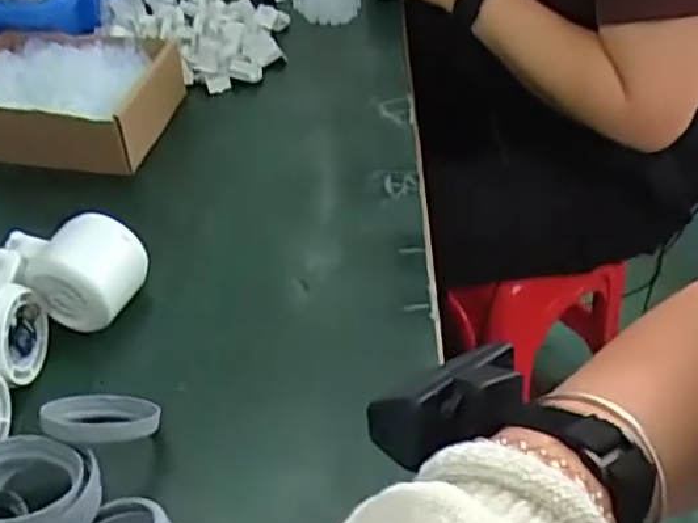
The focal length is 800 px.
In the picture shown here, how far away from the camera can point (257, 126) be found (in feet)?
2.16

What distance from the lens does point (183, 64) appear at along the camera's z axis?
71.2 centimetres

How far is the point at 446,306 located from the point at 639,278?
0.59m

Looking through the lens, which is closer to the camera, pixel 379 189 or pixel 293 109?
pixel 379 189

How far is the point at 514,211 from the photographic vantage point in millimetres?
835

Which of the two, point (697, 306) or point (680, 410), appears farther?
point (697, 306)

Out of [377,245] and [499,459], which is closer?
[499,459]

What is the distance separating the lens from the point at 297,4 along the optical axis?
84.2 cm

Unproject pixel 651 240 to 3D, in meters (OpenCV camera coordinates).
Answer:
(0.355, -0.025, 0.931)

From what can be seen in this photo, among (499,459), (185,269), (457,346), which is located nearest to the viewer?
(499,459)

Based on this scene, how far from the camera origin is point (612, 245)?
0.91m

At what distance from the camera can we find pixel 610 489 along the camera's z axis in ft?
0.86

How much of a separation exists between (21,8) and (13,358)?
389 millimetres

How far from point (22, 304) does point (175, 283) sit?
0.10m

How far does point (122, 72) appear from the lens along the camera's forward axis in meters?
0.68

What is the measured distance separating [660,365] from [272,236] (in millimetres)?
289

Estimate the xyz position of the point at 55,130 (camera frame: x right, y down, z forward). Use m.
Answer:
(-0.222, -0.100, 0.606)

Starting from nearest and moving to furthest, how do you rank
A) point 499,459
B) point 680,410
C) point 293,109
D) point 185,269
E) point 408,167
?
point 499,459 < point 680,410 < point 185,269 < point 408,167 < point 293,109

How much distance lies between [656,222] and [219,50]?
53.1 centimetres

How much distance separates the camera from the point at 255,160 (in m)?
0.62

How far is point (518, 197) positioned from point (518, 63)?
141mm

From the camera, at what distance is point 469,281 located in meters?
0.91

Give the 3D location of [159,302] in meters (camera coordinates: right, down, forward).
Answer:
(-0.124, 0.027, 0.520)
